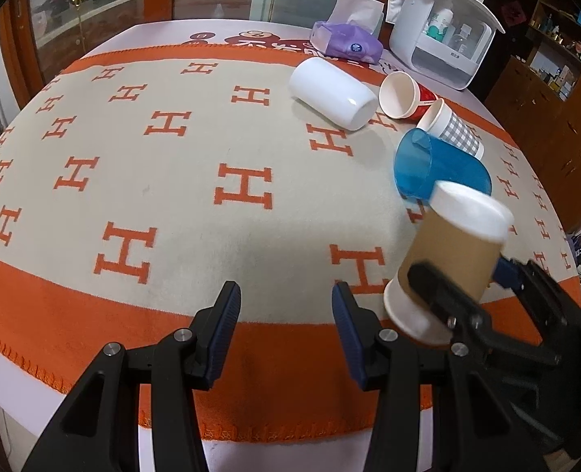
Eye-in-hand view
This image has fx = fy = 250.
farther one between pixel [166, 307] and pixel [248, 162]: Pixel [248, 162].
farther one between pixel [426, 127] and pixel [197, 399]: Pixel [426, 127].
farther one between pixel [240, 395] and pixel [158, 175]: Pixel [158, 175].
